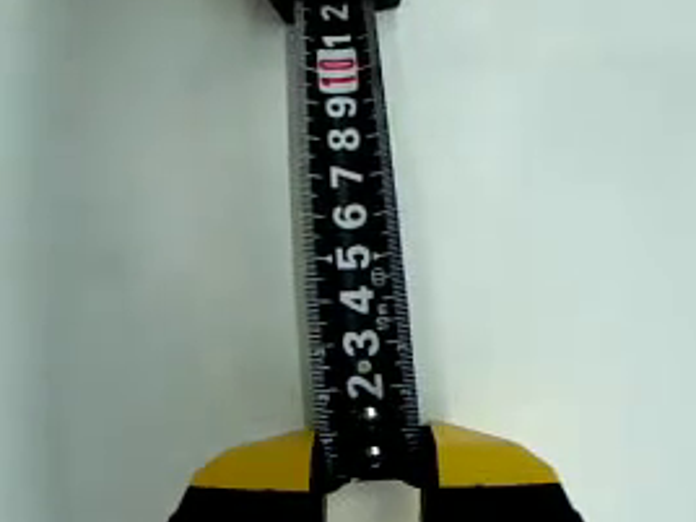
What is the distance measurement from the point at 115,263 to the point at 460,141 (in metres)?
0.103

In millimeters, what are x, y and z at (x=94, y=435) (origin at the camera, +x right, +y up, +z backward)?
(-72, -52, -141)

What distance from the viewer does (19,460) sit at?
0.464ft

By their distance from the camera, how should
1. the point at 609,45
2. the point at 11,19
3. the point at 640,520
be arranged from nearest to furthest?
the point at 640,520, the point at 609,45, the point at 11,19

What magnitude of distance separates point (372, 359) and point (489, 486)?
4.7 centimetres

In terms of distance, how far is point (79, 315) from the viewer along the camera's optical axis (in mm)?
147

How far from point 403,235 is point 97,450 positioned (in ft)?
0.348

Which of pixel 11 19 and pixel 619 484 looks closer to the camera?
pixel 619 484

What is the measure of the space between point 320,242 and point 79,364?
0.081 m

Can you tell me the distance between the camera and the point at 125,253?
0.148 m

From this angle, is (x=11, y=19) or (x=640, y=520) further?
(x=11, y=19)

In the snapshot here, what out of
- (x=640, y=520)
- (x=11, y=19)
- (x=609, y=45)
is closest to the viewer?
(x=640, y=520)

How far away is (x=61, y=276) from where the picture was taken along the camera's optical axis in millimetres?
149

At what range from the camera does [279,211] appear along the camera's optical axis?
14.6cm

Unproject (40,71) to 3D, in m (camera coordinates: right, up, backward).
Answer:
(-0.110, 0.062, -0.163)

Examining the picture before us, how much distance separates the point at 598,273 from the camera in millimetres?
134

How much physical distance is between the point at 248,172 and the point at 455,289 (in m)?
0.064

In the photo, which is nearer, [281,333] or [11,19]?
[281,333]

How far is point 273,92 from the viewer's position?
0.498ft

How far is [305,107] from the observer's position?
0.135m

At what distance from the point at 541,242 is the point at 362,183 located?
50 mm

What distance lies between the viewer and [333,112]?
0.135 m

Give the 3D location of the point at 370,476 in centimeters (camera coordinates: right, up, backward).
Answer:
(0.4, -4.9, -11.7)
